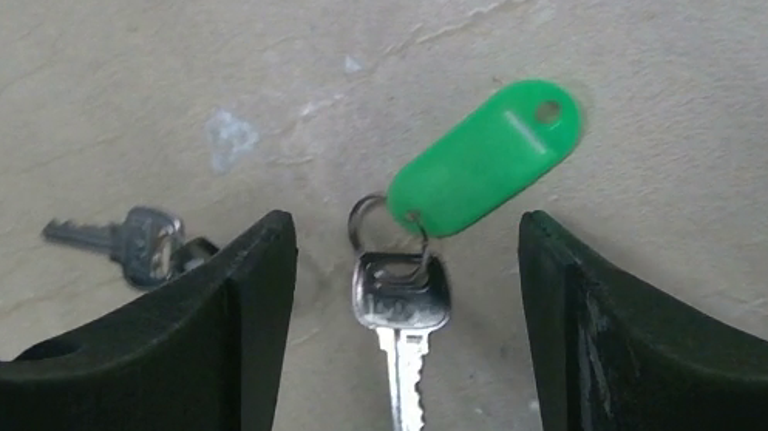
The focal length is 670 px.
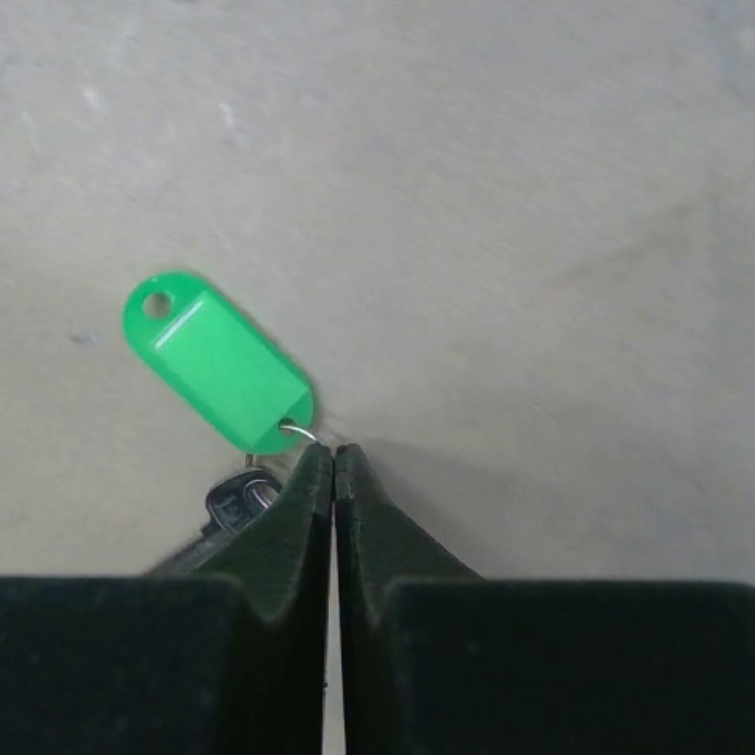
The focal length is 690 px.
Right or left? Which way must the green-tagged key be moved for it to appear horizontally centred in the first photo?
left
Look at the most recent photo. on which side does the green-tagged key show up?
left
